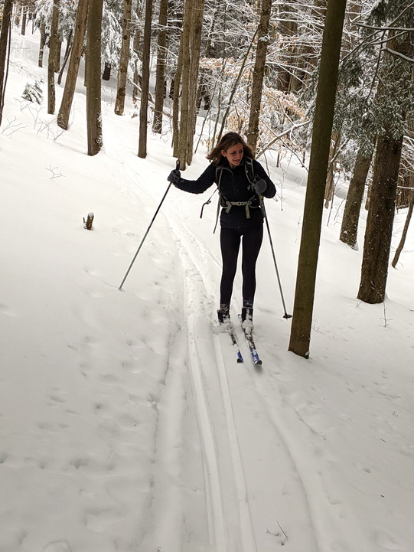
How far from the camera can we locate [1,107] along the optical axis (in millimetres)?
8353

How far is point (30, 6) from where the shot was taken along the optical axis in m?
24.8

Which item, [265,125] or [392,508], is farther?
[265,125]

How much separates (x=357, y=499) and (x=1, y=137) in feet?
32.6

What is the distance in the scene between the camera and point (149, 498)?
105 inches

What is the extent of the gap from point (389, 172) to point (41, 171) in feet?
22.3

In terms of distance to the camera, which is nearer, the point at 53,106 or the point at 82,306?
the point at 82,306

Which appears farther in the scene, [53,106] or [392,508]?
[53,106]

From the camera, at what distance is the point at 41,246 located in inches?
220

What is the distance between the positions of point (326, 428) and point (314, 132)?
3.02 m

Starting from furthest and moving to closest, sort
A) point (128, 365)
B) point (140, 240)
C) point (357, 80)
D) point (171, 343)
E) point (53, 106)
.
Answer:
point (53, 106) > point (140, 240) > point (357, 80) > point (171, 343) > point (128, 365)

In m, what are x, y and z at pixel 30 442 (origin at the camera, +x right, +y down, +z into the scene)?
(-1.12, 1.06, 2.73)

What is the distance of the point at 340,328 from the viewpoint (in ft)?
23.0

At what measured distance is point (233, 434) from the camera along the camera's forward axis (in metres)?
3.43

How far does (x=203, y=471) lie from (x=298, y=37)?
15.9m

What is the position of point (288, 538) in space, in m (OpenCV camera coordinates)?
(0.49, 1.58, 2.55)

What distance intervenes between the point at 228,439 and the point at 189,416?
16.2 inches

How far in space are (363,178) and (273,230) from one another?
2983 mm

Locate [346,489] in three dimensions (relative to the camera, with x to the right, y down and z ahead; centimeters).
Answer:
(100, 153, 305)

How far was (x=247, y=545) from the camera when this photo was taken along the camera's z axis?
246cm

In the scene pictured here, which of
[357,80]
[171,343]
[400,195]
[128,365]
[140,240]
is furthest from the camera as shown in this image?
[400,195]

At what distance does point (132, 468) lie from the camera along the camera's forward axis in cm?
286

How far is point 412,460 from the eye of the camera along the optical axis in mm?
3768
